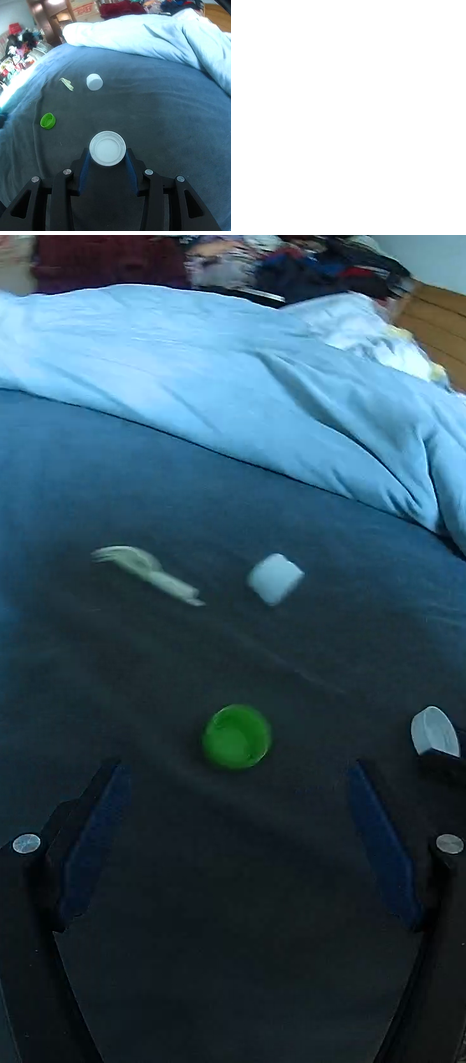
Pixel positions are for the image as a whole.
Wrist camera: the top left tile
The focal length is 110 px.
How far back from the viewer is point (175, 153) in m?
0.107

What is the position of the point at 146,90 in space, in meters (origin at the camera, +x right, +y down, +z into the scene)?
(0.055, -0.044, 0.185)

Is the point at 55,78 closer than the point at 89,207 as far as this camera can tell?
No

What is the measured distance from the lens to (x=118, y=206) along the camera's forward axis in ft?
0.264

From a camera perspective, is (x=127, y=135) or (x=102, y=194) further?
(x=127, y=135)

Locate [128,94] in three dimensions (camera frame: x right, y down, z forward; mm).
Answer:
(22, -35, 184)

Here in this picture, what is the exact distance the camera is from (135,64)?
0.259 m

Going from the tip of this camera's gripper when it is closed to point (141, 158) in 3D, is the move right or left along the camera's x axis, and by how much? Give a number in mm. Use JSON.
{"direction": "right", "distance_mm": 39}

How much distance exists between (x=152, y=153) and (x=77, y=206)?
0.102 m

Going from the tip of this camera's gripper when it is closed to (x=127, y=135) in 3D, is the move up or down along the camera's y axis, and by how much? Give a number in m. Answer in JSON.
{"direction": "up", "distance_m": 0.020}

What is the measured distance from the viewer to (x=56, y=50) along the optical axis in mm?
778

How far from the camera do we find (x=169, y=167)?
0.320 feet

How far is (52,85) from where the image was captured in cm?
26.7

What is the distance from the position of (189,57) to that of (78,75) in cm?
30.0

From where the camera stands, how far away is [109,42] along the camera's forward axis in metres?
0.399

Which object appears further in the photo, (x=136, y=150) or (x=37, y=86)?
(x=37, y=86)

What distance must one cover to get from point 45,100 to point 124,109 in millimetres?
193

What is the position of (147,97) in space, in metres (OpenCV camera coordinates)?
(0.053, -0.029, 0.173)

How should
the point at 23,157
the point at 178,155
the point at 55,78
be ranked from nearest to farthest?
the point at 178,155 → the point at 23,157 → the point at 55,78

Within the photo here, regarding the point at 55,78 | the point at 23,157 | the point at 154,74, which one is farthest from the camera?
the point at 55,78

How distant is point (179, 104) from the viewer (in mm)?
153

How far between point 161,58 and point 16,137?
1.388 feet

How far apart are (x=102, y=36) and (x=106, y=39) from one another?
56 mm

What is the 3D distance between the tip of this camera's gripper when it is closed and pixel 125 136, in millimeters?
29

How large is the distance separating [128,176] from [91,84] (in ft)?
0.555

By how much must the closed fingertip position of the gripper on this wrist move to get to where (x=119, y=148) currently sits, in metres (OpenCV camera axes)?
(0.014, -0.009, -0.014)

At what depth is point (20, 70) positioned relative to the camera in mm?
1014
